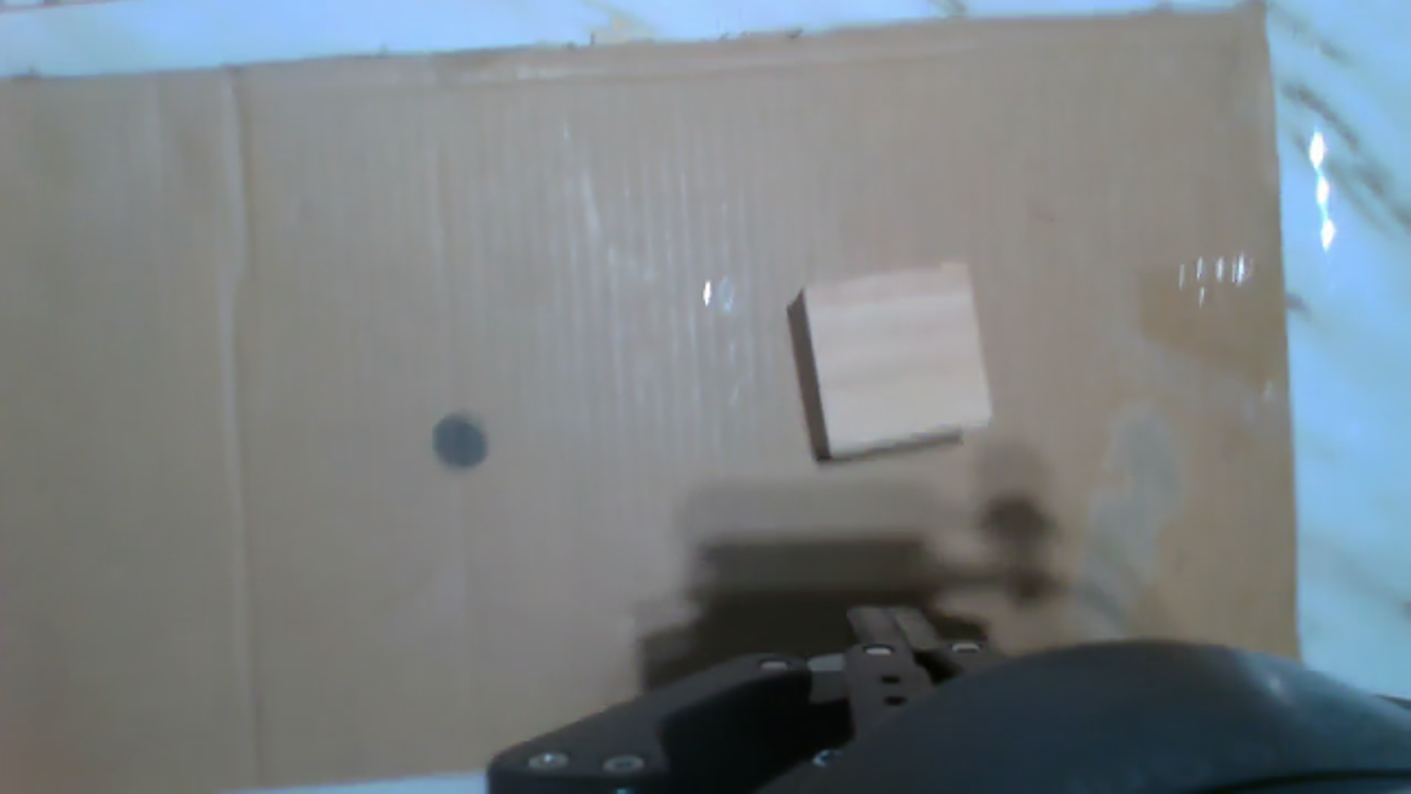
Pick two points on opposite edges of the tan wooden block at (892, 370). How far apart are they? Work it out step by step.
Physical size: about 6.1 cm
Edge pixels: (876, 277), (905, 444)
Size in the image = sqrt((905 - 876)^2 + (444 - 277)^2) = 169 px
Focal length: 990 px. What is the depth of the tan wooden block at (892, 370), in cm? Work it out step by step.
Distance = focal length * physical size / size in the image = 990 * 6.1 / 169 = 35.7 cm
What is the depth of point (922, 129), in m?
0.419
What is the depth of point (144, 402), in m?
0.403
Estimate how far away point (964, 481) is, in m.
0.420
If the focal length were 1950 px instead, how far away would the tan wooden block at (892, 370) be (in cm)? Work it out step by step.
Distance = focal length * physical size / size in the image = 1950 * 6.1 / 169 = 70.4 cm
